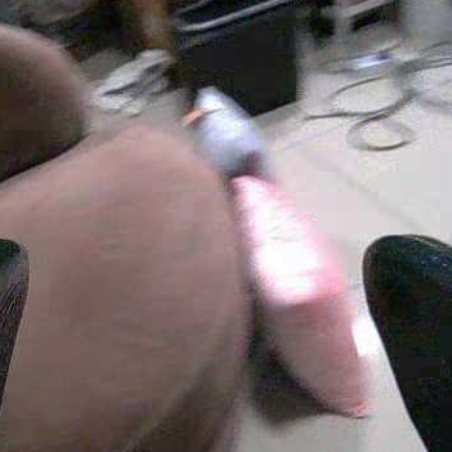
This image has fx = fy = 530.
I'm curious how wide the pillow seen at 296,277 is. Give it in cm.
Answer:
12.4
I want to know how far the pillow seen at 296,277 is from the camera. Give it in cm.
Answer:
68.3
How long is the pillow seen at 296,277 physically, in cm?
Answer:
38.3
